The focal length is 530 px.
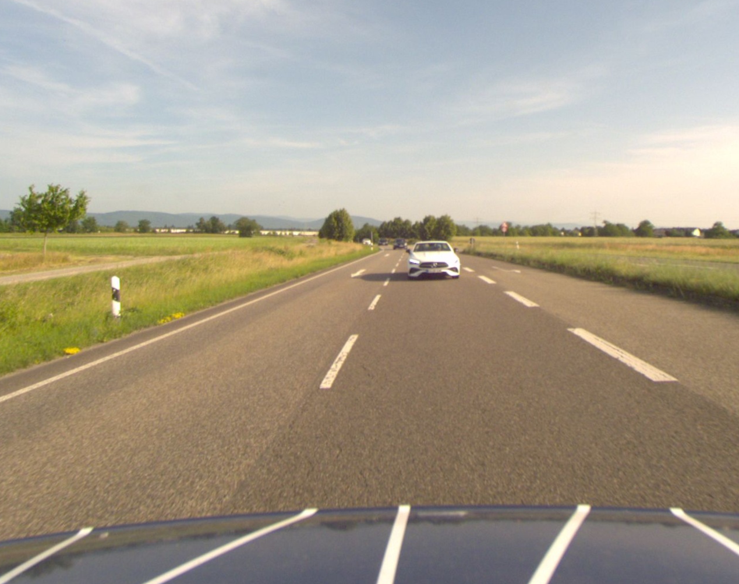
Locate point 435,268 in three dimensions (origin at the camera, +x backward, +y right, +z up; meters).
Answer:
(-19.96, 2.57, 0.91)

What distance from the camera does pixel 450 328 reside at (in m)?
9.54

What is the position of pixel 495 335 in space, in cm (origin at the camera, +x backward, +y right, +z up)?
(-879, 214, -70)

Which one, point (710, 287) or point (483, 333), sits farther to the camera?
point (710, 287)

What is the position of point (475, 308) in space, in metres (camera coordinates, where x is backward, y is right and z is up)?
(-12.14, 2.49, -0.35)

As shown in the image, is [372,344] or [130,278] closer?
[372,344]

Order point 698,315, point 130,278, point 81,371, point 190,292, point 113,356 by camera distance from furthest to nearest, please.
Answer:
point 130,278 → point 190,292 → point 698,315 → point 113,356 → point 81,371

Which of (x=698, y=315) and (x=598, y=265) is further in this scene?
(x=598, y=265)

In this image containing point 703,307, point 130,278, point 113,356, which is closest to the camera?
point 113,356

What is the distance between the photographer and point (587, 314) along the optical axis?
10592 mm

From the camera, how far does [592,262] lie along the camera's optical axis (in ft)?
64.5

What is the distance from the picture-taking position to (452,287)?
16879 mm

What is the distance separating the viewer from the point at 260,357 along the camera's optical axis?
7.99 m

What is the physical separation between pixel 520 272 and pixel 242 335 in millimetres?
14839

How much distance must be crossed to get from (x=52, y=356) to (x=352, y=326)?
477 centimetres

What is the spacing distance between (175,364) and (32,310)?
945 cm

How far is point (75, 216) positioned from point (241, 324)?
2669 cm

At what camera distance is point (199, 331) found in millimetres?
10691

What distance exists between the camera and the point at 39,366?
7778mm

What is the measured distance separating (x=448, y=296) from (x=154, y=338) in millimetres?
7442

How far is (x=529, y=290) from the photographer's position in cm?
1533

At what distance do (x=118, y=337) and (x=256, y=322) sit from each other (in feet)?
8.71

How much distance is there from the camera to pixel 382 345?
8.34 metres
